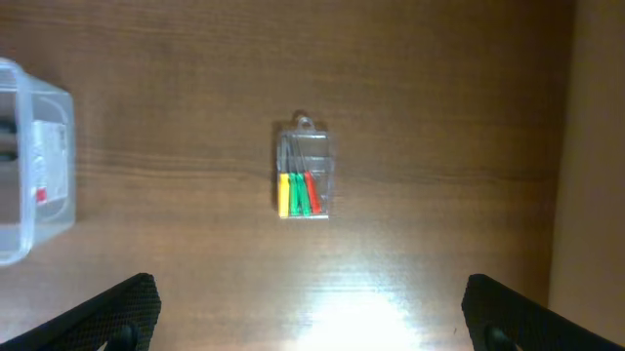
| required lateral move for the container located at column 37, row 181 | left |
| remaining stroke from the gripper tips to the container located at column 37, row 181 (inches) | 7.6 |
